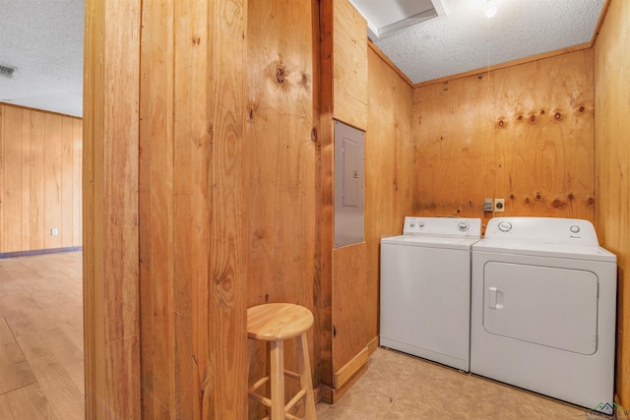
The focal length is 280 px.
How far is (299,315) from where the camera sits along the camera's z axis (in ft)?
3.65

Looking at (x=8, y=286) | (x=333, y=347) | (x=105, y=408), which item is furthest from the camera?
(x=8, y=286)

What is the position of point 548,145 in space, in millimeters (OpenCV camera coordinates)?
(1815, -504, 2156)

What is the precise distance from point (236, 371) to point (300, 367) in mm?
336

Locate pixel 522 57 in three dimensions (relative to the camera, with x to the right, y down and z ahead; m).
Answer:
(1.64, -1.21, 2.20)

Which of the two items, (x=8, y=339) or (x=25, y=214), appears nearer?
(x=8, y=339)

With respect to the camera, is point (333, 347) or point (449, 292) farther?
point (449, 292)

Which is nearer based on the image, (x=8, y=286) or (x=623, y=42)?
(x=623, y=42)

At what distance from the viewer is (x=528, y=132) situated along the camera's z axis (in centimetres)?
222

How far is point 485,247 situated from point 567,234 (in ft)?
2.11

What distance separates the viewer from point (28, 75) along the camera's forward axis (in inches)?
128

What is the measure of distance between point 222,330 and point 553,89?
9.15 ft

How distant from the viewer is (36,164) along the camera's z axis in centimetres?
452

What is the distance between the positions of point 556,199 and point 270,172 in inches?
88.0

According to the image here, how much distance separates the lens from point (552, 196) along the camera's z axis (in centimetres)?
214

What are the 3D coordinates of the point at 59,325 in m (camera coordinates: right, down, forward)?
(-2.07, 0.93, 2.25)

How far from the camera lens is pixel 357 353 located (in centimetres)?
176

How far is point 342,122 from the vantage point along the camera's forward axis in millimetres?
1608

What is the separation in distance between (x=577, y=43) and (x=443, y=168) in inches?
48.1

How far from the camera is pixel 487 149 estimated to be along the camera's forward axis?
2391 millimetres

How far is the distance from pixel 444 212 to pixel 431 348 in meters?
1.21

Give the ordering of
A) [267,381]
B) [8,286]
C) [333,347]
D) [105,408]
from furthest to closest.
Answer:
1. [8,286]
2. [333,347]
3. [267,381]
4. [105,408]

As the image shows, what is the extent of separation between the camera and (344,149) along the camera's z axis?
1.64 metres
